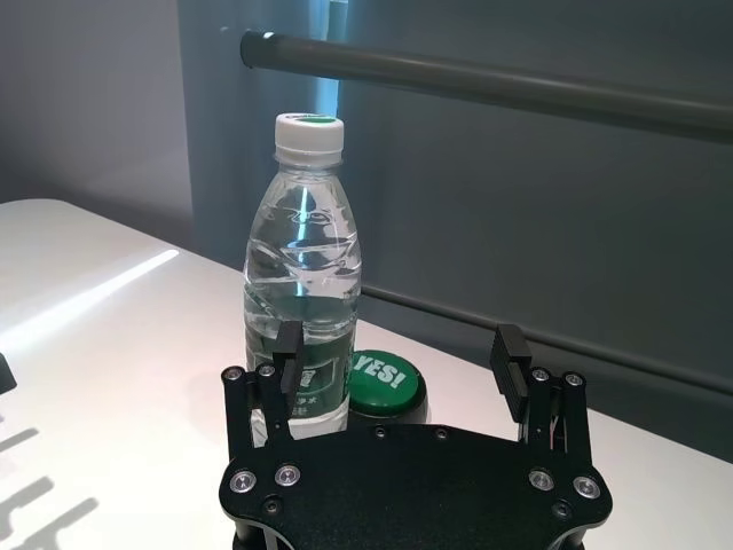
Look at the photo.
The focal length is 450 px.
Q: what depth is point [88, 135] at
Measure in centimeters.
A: Point [88, 135] lies at roughly 63 cm from the camera.
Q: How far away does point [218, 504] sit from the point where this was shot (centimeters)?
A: In camera coordinates, point [218, 504] has a depth of 28 cm.
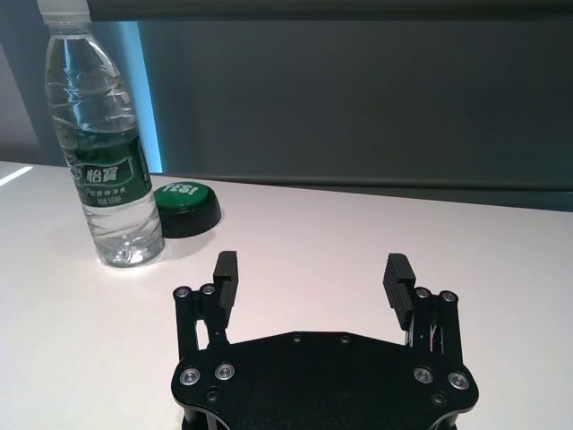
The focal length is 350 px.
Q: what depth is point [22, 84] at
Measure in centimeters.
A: Point [22, 84] lies at roughly 58 cm from the camera.
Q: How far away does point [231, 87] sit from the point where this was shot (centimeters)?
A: In camera coordinates, point [231, 87] has a depth of 92 cm.
